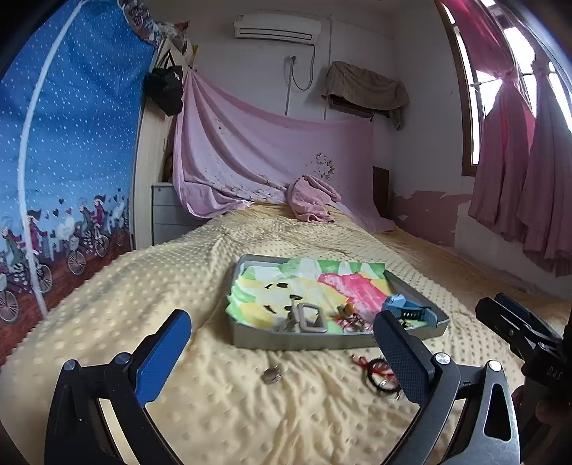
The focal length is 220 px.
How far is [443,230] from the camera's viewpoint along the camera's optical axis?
117.8 centimetres

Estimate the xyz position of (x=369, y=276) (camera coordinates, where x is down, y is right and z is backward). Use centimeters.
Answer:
(6.3, 20.2, -48.2)

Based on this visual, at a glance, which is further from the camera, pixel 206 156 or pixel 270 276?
pixel 206 156

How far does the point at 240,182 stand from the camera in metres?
1.414

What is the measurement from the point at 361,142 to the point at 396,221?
0.777 meters

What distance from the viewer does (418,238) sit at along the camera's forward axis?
131.2cm

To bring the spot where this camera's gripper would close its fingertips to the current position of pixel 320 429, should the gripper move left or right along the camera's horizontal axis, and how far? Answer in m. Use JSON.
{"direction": "right", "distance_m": 0.034}

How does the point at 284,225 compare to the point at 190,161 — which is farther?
the point at 190,161

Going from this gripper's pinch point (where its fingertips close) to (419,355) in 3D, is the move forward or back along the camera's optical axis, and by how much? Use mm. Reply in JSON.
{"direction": "back", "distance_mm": 67}

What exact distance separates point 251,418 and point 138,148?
1.384 meters

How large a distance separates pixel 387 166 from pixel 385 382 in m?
2.020

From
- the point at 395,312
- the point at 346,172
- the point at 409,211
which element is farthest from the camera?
the point at 346,172

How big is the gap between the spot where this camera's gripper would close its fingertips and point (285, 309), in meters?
0.208

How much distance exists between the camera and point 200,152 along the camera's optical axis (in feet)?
4.504

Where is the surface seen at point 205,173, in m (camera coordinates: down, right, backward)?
(-0.504, -0.515, -1.337)

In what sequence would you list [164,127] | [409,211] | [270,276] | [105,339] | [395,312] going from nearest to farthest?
[105,339], [395,312], [270,276], [164,127], [409,211]

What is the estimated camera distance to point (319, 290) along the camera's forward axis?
1.346 ft

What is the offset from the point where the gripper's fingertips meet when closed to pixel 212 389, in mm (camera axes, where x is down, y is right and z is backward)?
(92, -64, -32)

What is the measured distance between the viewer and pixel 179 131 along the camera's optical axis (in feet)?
4.276

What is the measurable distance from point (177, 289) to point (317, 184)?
1.331 meters

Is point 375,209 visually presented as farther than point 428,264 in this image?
Yes

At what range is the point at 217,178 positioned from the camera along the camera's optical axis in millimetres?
1362

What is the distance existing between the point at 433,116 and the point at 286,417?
74.96 inches

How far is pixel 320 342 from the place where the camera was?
0.240 metres

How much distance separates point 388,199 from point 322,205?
35.51 inches

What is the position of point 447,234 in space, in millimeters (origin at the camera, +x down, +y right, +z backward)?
(-99, 1077, -1147)

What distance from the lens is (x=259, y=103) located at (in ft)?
5.157
